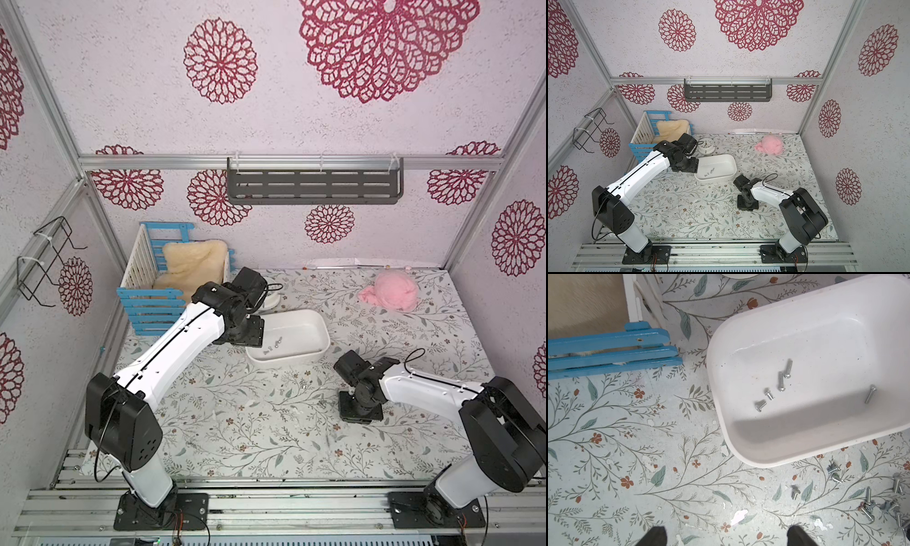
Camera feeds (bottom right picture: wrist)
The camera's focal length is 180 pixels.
### is the white storage box at 777,444 on the gripper's right side
Reply YES or NO.
YES

### Compute the distance along the gripper's forward axis from the finger tips to the white storage box at 777,444. Report lengths in metres.
To be level with the white storage box at 777,444, the gripper must still advance 0.169m.

